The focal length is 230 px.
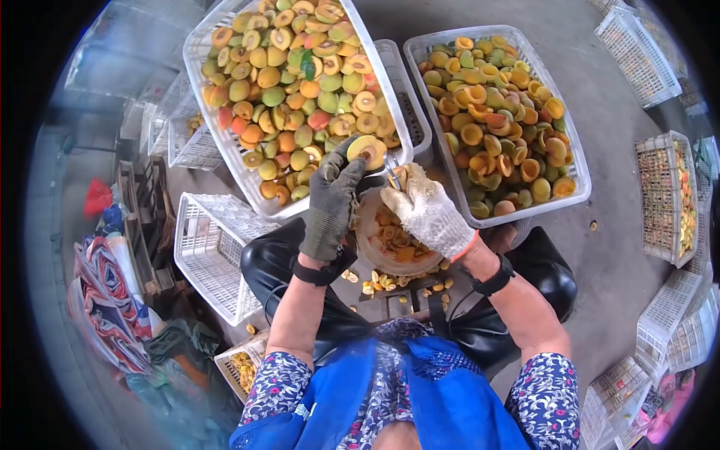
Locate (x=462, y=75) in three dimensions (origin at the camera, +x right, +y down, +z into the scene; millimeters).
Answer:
(209, -380, 438)

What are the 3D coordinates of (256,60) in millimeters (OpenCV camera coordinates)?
(-244, -349, 323)

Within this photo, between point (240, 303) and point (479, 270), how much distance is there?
745 millimetres

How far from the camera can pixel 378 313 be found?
75.9 centimetres

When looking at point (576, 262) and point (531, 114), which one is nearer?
point (531, 114)

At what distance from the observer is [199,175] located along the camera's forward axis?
1101 millimetres

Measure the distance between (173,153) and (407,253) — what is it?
4.194 ft

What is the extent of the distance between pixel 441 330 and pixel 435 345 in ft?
0.264

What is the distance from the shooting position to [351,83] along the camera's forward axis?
1.298 feet

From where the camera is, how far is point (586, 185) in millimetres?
370

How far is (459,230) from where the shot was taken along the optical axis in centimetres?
27.0

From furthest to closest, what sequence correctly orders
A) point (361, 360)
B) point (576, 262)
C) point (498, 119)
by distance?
point (576, 262) > point (498, 119) > point (361, 360)

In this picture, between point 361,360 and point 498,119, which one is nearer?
point 361,360

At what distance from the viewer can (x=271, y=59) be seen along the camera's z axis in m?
0.334

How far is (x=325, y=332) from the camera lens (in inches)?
18.24

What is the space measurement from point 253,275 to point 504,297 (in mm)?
438

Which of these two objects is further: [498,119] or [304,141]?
[304,141]

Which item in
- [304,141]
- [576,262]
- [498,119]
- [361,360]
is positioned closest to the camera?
[361,360]

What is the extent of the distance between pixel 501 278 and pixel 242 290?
724 millimetres

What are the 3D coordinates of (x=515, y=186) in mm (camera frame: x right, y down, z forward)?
(325, -108, 460)

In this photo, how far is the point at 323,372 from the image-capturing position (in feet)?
0.851

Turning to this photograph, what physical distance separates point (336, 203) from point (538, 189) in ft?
1.462

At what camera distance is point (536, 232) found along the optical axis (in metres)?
0.484
